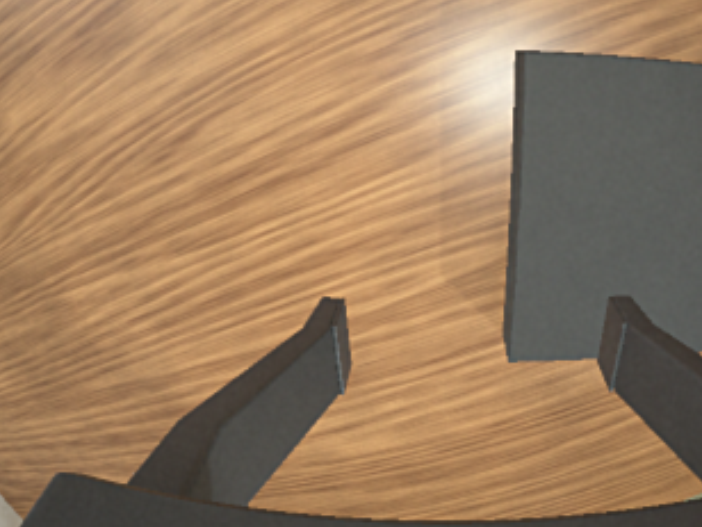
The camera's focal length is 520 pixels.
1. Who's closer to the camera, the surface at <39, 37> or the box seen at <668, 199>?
The box seen at <668, 199>.
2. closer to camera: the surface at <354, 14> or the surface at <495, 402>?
The surface at <354, 14>.
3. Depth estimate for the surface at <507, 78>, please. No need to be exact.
24 centimeters.
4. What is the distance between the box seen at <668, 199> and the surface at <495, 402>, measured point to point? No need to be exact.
17 centimeters.
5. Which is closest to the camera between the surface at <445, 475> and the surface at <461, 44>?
The surface at <461, 44>.
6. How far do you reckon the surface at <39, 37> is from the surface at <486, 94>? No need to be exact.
27 centimeters.
